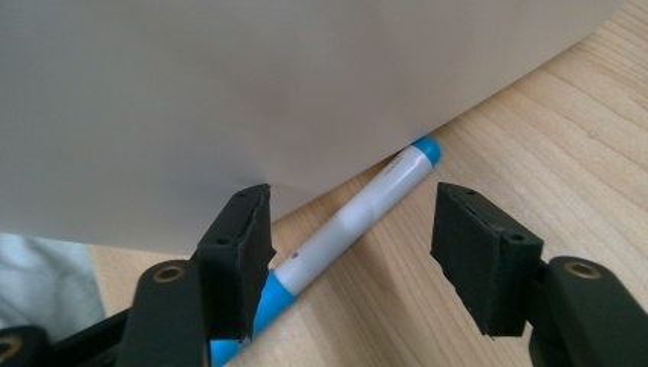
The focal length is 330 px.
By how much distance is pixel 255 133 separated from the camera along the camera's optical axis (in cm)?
8.5

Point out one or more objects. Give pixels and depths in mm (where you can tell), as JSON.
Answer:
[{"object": "bin wall", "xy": [268, 84]}, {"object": "blue-capped marker", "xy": [359, 210], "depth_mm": 141}]

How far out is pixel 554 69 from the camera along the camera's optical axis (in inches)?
6.20

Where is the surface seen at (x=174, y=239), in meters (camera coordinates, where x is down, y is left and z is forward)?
(0.017, 0.045, 0.100)

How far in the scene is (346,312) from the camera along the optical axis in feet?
0.461

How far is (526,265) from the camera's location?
0.225 ft

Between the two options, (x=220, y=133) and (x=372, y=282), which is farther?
(x=372, y=282)

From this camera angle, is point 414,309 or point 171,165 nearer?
point 171,165

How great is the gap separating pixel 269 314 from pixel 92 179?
0.088m

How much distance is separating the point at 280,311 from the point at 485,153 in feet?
0.373

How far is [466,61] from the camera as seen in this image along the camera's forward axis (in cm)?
10.8

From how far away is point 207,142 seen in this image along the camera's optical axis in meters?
0.078

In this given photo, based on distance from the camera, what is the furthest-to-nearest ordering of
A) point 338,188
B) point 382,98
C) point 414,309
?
point 338,188, point 414,309, point 382,98

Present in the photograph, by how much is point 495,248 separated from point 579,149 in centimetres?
11.1

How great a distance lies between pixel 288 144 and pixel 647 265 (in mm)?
146

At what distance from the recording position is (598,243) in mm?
133

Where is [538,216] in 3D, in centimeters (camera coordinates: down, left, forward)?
(1.4, -9.1, 14.0)

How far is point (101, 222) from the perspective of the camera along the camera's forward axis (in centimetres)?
8.7
